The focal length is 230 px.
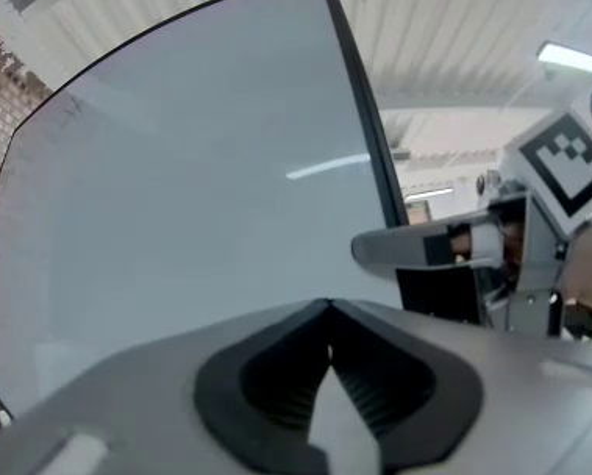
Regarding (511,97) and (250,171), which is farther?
(511,97)

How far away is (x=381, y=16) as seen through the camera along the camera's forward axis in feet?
3.640

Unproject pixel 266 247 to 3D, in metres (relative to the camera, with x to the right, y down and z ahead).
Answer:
(-0.027, 0.009, 0.216)

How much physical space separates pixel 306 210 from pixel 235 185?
0.250 ft

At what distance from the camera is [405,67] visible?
5.241 ft

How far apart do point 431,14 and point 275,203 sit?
2011mm

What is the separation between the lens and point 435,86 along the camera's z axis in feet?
5.971

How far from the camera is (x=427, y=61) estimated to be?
1.510 metres

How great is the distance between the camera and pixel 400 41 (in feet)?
4.322

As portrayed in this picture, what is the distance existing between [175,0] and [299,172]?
167.0 cm

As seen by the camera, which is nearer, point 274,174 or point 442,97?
point 274,174

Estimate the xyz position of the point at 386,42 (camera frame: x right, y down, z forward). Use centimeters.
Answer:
(70.1, -148.0, 134.1)

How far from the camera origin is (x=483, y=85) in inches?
68.77

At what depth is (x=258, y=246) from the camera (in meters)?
0.217

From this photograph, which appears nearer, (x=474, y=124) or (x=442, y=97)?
(x=442, y=97)

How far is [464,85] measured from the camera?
177.5 cm

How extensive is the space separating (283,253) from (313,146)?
4.07 inches

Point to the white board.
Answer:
(188, 196)
